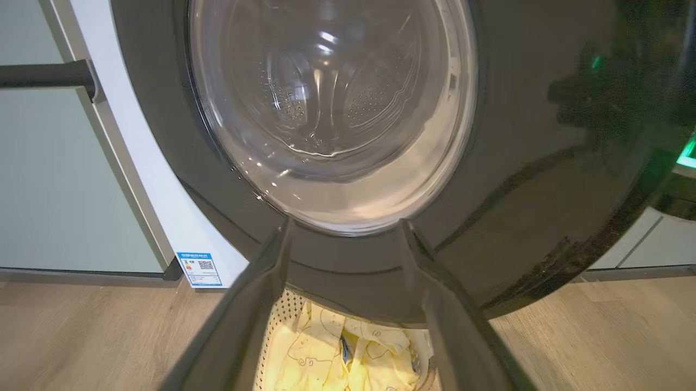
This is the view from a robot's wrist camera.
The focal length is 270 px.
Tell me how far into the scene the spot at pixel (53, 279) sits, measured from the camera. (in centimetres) 63.4
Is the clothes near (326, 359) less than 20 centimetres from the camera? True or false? false
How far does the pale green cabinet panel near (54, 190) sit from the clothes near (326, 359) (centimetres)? 53.2
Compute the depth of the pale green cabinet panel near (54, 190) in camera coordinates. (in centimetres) 41.8
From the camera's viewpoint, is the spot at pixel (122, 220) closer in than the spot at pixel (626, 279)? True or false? true
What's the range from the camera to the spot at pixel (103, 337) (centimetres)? 52.8
